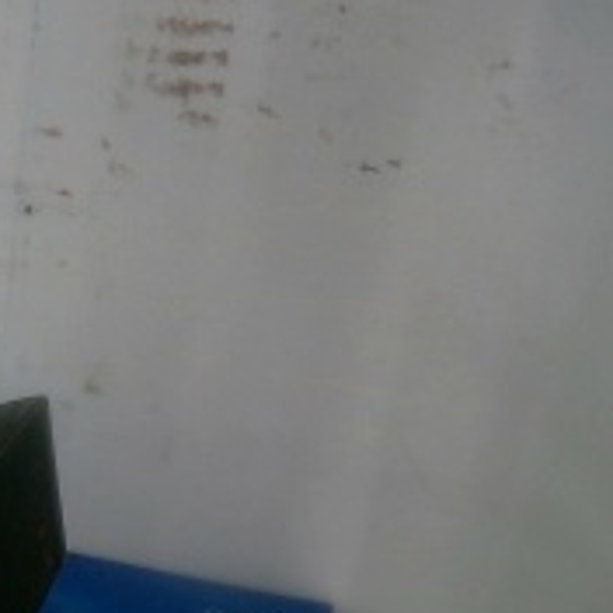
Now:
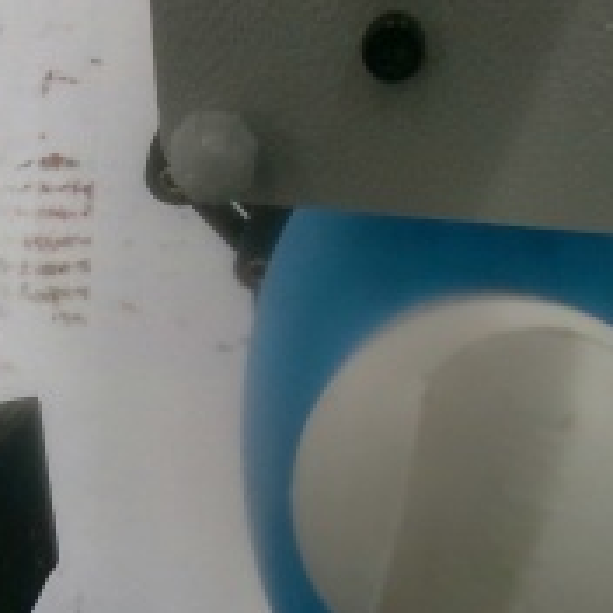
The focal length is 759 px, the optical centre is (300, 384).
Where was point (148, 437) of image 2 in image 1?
[269, 264]
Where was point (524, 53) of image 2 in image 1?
moved
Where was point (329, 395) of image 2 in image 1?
moved
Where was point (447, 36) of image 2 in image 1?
moved
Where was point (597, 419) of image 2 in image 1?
out of view
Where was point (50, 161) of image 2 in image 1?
out of view
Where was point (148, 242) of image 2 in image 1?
[297, 35]
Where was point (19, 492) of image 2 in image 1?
on the gripper
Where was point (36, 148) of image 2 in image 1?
out of view
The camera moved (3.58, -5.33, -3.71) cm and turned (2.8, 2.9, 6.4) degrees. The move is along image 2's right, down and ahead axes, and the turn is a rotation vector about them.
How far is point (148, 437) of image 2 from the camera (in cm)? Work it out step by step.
In image 1: (269, 264)
Lens distortion: small
Without the rotation = (269, 264) rotated by (-2.8, -2.9, -6.4) degrees = (220, 308)
Shift in y = 308 − 437 = -129 px
Pixels from centre = 308 − 384 = -76 px
Depth = (focal length × move down − pixels from centre × move ahead) ÷ shift = (759 × (-5.33) − (-76) × (-3.71)) ÷ (-129) = (-4045.47 − 281.96) ÷ (-129) = -4327.43 ÷ (-129) = 33.5 cm
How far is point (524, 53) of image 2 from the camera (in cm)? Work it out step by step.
In image 1: it moved, so can't triangulate
Depth by eye ≈ 6.5 cm
